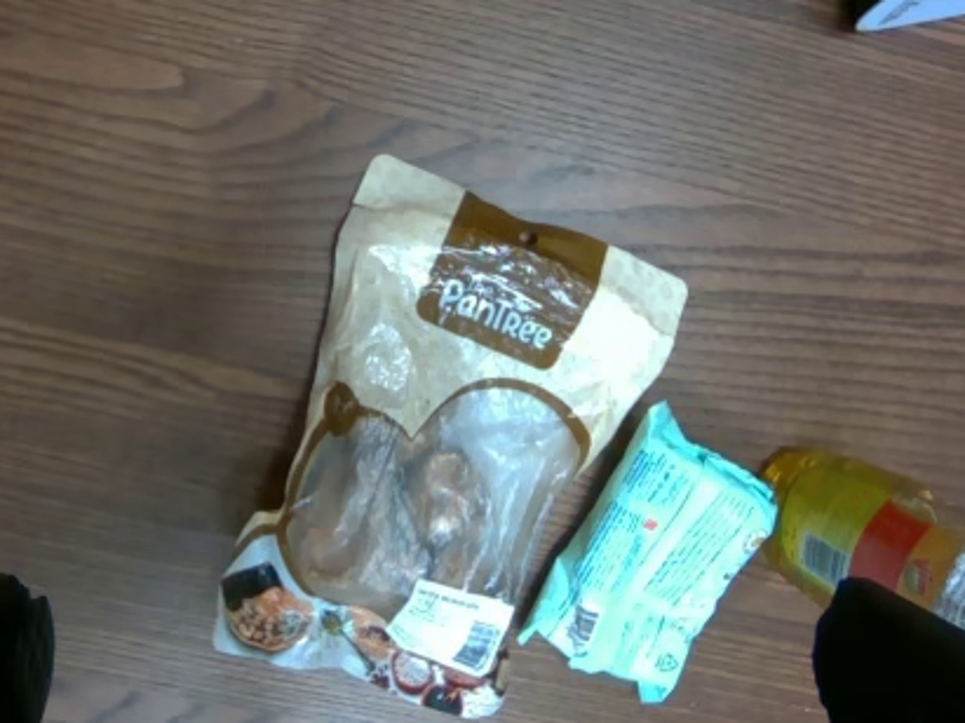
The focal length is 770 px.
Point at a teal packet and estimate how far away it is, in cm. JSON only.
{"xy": [672, 534], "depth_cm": 33.6}
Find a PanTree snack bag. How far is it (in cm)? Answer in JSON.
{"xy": [501, 322], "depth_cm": 33.2}
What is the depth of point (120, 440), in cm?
34.4
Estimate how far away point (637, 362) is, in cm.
34.2
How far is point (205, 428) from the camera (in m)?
0.346
